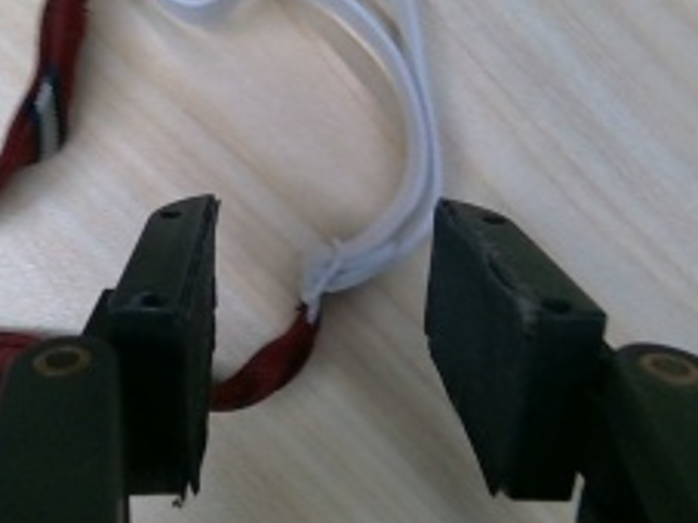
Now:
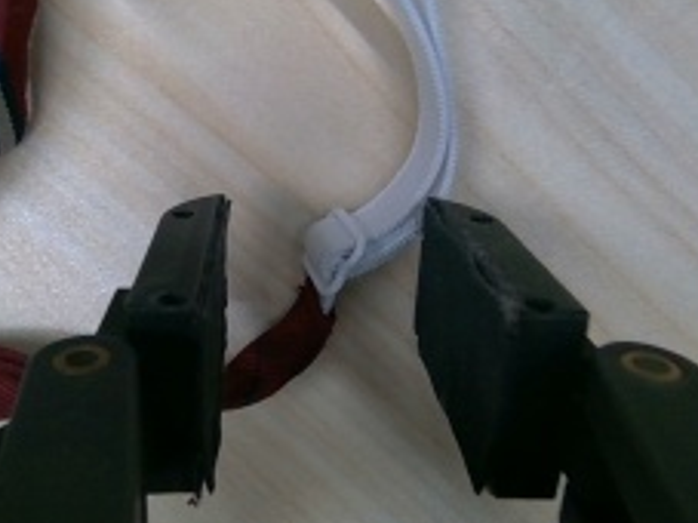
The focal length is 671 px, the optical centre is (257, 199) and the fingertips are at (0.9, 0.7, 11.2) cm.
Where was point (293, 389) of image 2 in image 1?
[291, 391]
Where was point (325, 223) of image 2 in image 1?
[322, 235]
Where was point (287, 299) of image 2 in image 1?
[287, 305]
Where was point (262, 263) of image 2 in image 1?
[266, 268]
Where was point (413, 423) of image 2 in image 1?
[399, 427]
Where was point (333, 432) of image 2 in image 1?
[327, 434]
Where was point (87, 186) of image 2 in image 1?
[115, 191]
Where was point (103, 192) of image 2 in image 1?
[128, 198]
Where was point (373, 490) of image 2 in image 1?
[360, 490]
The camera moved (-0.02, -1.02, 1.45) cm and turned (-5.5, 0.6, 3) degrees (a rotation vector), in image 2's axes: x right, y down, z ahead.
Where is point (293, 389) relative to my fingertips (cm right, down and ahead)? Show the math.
In image 1: (291, 391)
Lens distortion: small
Without the rotation = (291, 391) rotated by (5.5, -0.6, -3) degrees = (291, 321)
Disparity in y = 321 - 389 = -68 px
Pixels from centre = 321 - 199 = 122 px
Depth = (focal length · move down - pixels from centre · move ahead) / disparity = (671 · (-1.02) - 122 · 1.45) / (-68) = (-684.42 - 176.9) / (-68) = -861.32 / (-68) = 12.7 cm
Right of the camera = (x - centre x) · depth / focal length = (293 - 257) · 12.7 / 671 = 0.7 cm
Down from the camera = (y - centre y) · depth / focal length = (389 - 199) · 12.7 / 671 = 3.6 cm
From the fingertips = (right, down, depth) - fingertips = (0.7, 3.6, 12.7) - (0.9, 0.7, 11.2) = (-0.2, 2.9, 1.5) cm
Between the fingers? no
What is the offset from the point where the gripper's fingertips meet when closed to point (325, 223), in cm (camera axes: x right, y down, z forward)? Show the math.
In image 1: (322, 235)
Lens distortion: small
Without the rotation = (322, 235) rotated by (5.5, -0.6, -3) degrees = (315, 167)
Disparity in y = 167 - 223 = -56 px
Pixels from centre = 167 - 199 = -32 px
Depth = (focal length · move down - pixels from centre · move ahead) / disparity = (671 · (-1.02) - (-32) · 1.45) / (-56) = (-684.42 - (-46.4)) / (-56) = -638.02 / (-56) = 11.4 cm
Right of the camera = (x - centre x) · depth / focal length = (325 - 257) · 11.4 / 671 = 1.2 cm
Down from the camera = (y - centre y) · depth / focal length = (223 - 199) · 11.4 / 671 = 0.4 cm
From the fingertips = (right, down, depth) - fingertips = (1.2, 0.4, 11.4) - (0.9, 0.7, 11.2) = (0.3, -0.3, 0.2) cm
Between the fingers? yes
